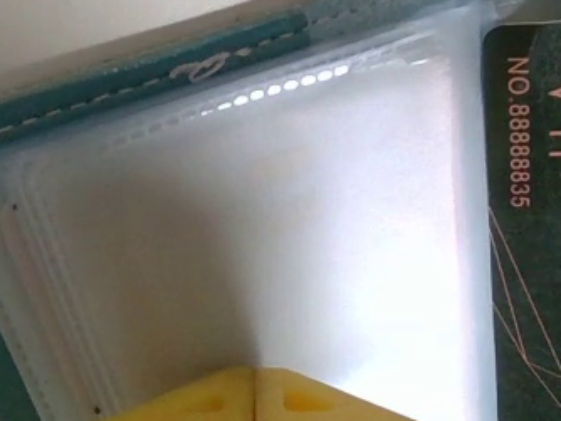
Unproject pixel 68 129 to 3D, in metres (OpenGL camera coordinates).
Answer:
(-0.025, 0.010, -0.076)

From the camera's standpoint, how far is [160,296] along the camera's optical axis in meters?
0.087

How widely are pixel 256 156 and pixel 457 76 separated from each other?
1.19 inches

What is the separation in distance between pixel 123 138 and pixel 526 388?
0.246ft

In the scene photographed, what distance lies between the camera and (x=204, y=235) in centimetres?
8.6

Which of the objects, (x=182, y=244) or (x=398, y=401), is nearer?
(x=182, y=244)

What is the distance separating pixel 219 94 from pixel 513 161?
4.2 cm

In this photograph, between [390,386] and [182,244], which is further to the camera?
[390,386]

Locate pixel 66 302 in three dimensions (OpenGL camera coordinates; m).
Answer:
(-0.028, -0.012, -0.084)

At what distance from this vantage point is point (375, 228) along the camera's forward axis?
94mm

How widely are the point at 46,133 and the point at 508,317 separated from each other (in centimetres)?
7.3

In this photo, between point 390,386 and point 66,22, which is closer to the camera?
point 66,22

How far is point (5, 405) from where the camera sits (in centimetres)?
8.7

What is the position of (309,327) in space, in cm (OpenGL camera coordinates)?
(0.4, -1.7, -9.8)

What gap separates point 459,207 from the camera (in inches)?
3.85

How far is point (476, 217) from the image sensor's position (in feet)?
0.326

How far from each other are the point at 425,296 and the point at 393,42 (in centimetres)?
3.9

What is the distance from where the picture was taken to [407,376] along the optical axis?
10.8cm

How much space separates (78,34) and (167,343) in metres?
0.043

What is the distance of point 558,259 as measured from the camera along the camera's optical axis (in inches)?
3.75

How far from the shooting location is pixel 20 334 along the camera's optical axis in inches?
3.29
